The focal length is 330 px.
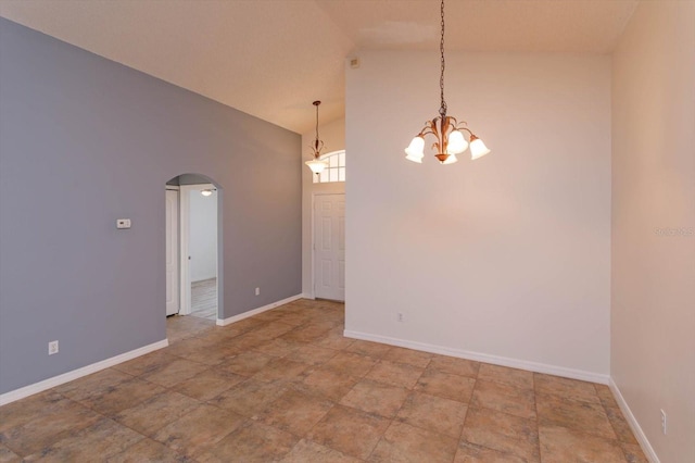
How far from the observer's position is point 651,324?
232cm

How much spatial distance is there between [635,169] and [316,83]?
13.2 feet

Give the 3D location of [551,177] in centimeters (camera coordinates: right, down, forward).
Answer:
(215, -57, 351)

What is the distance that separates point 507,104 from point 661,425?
3080 mm

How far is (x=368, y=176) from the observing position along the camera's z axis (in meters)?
4.46

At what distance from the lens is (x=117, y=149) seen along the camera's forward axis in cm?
372

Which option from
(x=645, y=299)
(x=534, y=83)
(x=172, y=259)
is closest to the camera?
(x=645, y=299)

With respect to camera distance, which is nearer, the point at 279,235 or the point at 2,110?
the point at 2,110

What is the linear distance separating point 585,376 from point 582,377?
32 millimetres

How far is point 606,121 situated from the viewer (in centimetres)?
329

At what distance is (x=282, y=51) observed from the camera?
13.4 ft

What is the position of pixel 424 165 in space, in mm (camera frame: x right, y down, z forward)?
(948, -813, 4105)

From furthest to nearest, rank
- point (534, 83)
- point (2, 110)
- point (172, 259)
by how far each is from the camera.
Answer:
point (172, 259)
point (534, 83)
point (2, 110)

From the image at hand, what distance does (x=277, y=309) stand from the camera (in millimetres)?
6055

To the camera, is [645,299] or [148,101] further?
[148,101]

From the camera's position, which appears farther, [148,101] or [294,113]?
[294,113]

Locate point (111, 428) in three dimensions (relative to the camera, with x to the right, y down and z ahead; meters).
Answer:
(-1.85, 1.54, 2.60)

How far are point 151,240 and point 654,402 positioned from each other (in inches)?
195

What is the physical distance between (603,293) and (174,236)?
6018mm

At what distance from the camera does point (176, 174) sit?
4371 mm

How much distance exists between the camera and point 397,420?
273 centimetres

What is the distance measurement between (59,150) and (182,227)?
2591 mm

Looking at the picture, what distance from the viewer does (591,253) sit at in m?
3.37
